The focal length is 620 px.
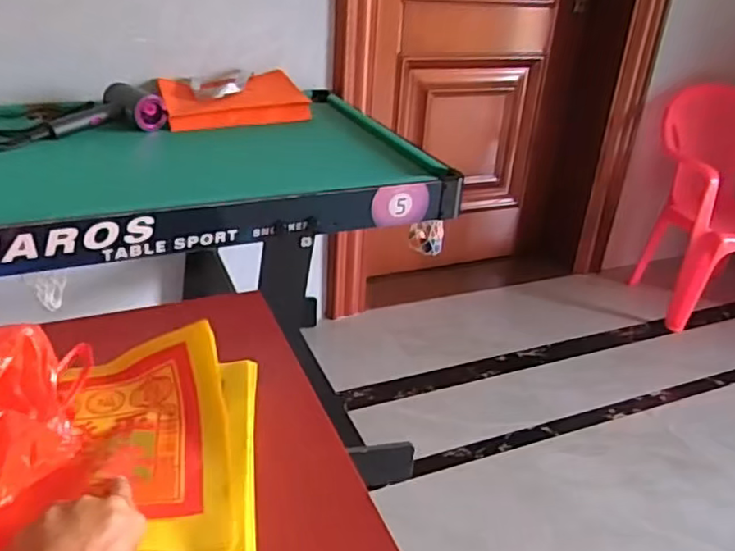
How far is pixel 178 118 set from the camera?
1.241m

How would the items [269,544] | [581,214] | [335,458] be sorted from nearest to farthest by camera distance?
[269,544], [335,458], [581,214]

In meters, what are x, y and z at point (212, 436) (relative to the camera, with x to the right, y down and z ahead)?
(-0.142, 0.147, 0.565)

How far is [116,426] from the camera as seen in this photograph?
58.4 centimetres

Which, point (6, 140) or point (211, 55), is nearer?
point (6, 140)

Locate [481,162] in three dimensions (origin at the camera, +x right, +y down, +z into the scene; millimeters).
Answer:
(387, -384, 2108)

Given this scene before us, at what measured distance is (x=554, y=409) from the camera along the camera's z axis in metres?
1.681

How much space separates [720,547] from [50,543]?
120.1 centimetres

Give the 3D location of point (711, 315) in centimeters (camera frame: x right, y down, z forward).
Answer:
(116.9, 13.5, 210.4)

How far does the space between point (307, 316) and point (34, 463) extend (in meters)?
1.336

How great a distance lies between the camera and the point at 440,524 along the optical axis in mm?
1220

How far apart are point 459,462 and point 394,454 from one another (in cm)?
21.1

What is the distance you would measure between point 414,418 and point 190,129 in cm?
82.5

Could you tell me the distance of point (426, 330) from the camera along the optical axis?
5.790 feet

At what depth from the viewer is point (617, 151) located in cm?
201.1

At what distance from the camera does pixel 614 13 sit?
1.867 metres

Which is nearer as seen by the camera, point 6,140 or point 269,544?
point 269,544

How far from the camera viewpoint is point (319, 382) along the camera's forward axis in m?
1.425

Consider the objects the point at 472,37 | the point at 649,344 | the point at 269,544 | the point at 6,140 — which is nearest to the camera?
the point at 269,544

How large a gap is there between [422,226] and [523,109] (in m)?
1.142

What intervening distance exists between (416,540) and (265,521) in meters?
0.764

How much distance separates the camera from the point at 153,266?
1.576 metres
